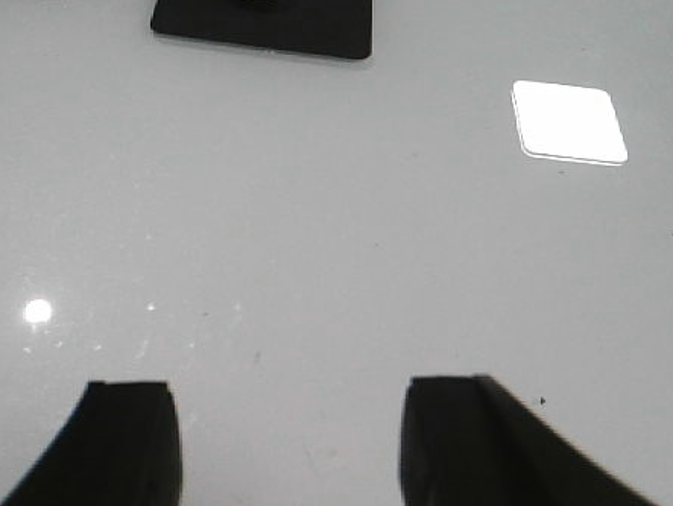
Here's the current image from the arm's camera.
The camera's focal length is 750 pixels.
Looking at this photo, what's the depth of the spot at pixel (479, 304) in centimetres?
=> 43.3 centimetres.
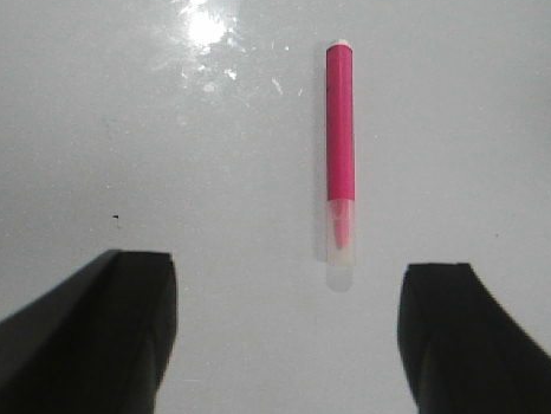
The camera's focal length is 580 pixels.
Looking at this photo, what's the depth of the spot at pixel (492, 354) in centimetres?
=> 8.7 centimetres.
